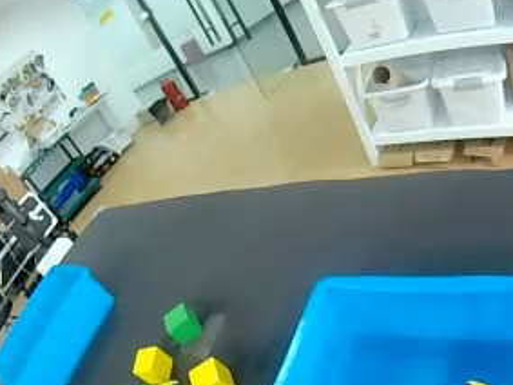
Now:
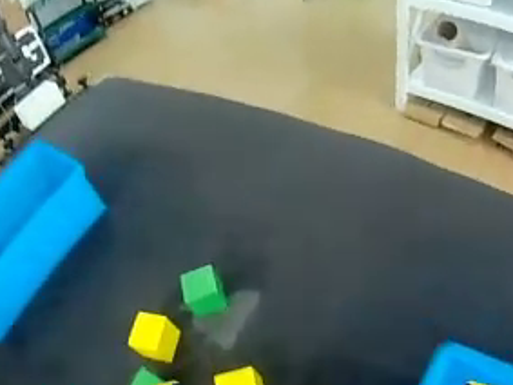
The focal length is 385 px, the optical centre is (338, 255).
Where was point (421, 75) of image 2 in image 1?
[381, 126]
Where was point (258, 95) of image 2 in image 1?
hidden
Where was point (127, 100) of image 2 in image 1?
[119, 221]
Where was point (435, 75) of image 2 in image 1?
[391, 120]
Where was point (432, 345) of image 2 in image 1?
hidden
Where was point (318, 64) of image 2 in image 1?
[293, 151]
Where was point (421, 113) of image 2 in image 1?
[394, 159]
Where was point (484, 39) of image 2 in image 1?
[420, 68]
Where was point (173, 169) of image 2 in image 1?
[158, 256]
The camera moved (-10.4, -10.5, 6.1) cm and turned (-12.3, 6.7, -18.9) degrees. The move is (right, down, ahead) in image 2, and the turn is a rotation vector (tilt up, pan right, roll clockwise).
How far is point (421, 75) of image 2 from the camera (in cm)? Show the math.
Match in image 1: (381, 126)
Lens distortion: too large to triangulate
Estimated depth: about 142.2 cm
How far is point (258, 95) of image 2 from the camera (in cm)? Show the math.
Match in image 1: hidden, so can't triangulate
Estimated depth: about 177.0 cm
